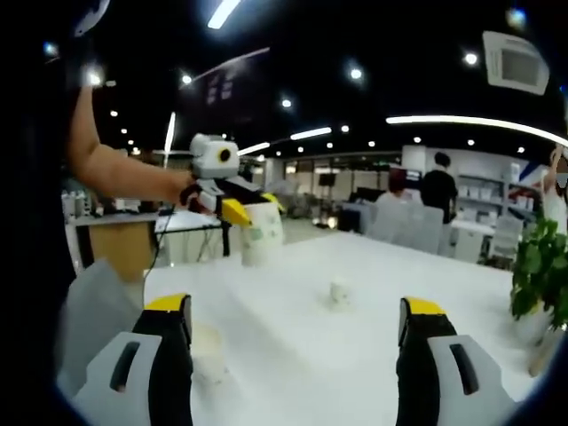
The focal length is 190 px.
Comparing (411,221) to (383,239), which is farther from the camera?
(383,239)

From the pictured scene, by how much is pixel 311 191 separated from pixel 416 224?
5.277 meters

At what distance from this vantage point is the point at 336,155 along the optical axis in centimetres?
579.9

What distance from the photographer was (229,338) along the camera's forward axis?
1.003 ft

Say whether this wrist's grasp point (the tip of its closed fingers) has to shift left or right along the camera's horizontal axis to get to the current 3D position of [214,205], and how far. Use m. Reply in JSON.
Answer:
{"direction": "left", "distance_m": 0.122}

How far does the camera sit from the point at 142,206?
165.2 cm

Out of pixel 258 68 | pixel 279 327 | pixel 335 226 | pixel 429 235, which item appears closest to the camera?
pixel 279 327

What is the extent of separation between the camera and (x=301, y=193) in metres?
6.264

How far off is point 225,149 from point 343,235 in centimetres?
106.1

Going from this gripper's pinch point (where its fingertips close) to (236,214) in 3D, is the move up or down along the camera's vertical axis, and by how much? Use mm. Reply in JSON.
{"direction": "up", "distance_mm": 58}

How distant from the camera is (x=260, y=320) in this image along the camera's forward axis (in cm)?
37.7

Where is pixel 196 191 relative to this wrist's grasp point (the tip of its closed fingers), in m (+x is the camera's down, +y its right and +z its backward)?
(-0.095, -0.164, -0.141)

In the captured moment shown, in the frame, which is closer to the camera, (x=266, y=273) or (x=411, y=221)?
(x=266, y=273)

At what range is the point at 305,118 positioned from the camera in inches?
162.87

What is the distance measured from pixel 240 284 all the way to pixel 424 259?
0.859 m

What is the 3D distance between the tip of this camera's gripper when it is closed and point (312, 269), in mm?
580

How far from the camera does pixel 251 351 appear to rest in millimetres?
279

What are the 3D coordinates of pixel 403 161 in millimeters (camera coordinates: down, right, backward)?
(-1535, 3117, -4539)

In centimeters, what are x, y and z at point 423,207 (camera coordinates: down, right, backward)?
(-5.3, 78.3, -93.7)

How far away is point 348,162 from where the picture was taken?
5.719 meters

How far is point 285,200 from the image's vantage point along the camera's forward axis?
6311 mm

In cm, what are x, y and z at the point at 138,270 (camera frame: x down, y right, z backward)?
(59.1, -168.5, -148.1)

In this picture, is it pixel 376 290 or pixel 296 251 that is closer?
pixel 376 290

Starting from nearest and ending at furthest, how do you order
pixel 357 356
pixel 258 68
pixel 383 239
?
pixel 357 356, pixel 258 68, pixel 383 239

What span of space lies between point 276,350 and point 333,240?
0.867 m

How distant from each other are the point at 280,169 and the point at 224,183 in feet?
20.396

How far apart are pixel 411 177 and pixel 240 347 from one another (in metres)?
3.168
